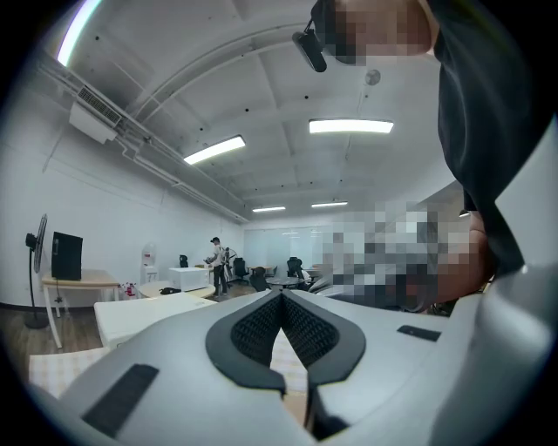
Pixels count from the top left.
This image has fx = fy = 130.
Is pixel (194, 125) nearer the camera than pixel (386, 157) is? yes
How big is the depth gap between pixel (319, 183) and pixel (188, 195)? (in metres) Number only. 1.37
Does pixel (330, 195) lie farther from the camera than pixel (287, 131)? yes
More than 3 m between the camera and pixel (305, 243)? yes
